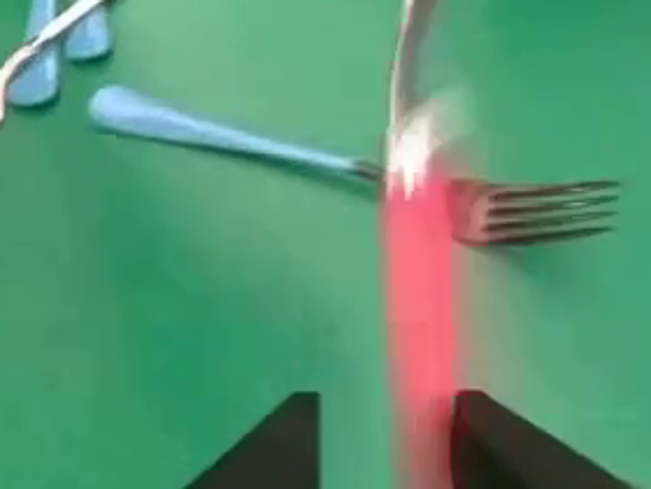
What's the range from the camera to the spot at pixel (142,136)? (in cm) 30.4 cm.
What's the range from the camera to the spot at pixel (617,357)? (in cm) 25.0 cm.
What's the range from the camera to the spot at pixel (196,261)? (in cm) 27.4 cm.
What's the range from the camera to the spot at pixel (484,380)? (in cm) 24.7 cm.
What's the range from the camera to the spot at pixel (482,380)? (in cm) 24.7 cm.
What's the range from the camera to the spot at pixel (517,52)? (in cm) 31.9 cm.
